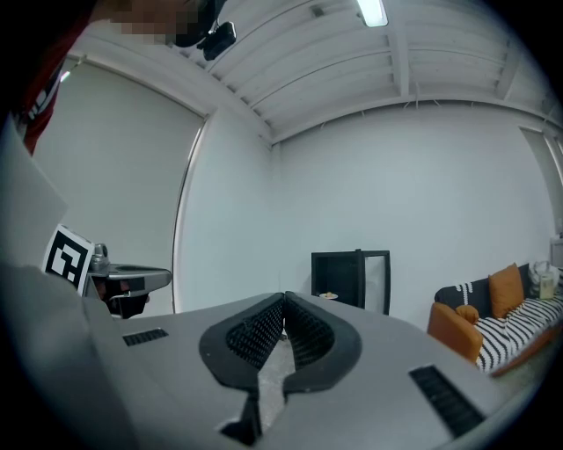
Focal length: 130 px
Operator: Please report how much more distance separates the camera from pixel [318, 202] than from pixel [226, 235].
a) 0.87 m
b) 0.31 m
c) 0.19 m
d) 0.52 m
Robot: b
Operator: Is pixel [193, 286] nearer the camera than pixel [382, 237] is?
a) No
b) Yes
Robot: b
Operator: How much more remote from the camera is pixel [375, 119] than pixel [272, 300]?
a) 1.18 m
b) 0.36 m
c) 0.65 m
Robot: a
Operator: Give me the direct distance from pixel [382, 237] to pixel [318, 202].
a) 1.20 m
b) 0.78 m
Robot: b
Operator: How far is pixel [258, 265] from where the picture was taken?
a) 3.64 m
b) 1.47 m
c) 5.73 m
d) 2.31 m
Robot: b
